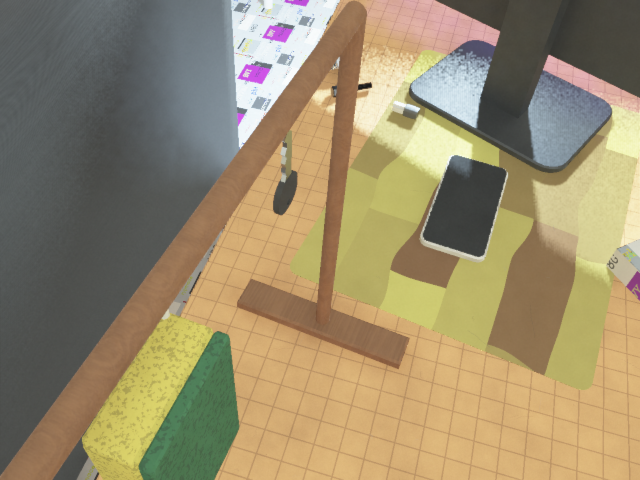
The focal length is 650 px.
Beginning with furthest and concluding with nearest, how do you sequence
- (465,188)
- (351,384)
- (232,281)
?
(465,188) → (232,281) → (351,384)

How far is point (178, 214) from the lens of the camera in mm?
1290

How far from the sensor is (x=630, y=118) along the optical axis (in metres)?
0.824

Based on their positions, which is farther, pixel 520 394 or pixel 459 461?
pixel 520 394

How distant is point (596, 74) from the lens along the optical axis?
2.375 feet

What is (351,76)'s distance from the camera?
38.0 centimetres

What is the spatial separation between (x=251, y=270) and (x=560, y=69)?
0.533 m

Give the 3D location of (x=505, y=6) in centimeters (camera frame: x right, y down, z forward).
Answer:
(21.4, -27.0, 75.0)

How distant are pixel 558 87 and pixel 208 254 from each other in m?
0.864

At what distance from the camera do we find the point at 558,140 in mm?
774

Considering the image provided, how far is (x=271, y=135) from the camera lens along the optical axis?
11.03 inches

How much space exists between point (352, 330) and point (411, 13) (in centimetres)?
56.1

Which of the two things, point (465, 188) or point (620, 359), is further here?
point (465, 188)

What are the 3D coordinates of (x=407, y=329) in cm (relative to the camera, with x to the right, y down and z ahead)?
(8.2, 8.4, 60.7)

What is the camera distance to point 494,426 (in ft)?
1.807

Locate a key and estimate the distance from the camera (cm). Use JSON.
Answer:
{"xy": [287, 178], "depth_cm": 32.9}

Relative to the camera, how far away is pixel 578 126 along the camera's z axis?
79.3 centimetres

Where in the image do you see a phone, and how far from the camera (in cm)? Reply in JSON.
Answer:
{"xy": [465, 208], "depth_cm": 69.8}

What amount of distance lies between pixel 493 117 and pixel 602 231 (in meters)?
0.194
